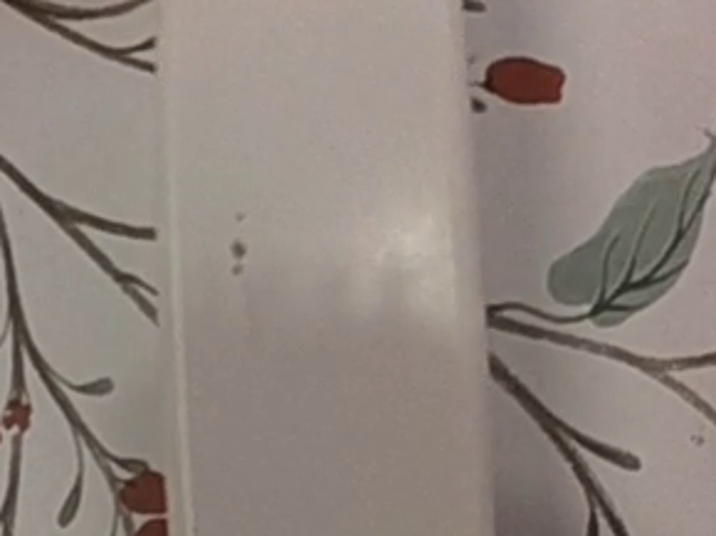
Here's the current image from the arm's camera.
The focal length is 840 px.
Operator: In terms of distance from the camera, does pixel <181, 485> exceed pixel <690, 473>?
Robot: no
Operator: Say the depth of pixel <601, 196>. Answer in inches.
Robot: 3.8 inches
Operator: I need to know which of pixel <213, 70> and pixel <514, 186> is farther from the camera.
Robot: pixel <514, 186>
